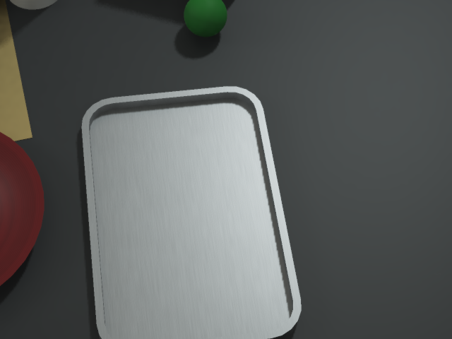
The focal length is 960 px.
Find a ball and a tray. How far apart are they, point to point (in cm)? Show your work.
Ball: pixel (205, 17), depth ~ 92.8 cm
Tray: pixel (187, 218), depth ~ 84.9 cm
Gap in the image plane ~ 19.1 cm
Depth gap = 92.8 - 84.9 = 7.9 cm
Distance = sqrt(gap in the image plane**2 + depth gap**2) = sqrt(19.1**2 + 7.9**2) = 20.7 cm
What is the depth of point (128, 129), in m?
0.90
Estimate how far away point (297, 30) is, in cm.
97.0
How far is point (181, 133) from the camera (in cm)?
89.6
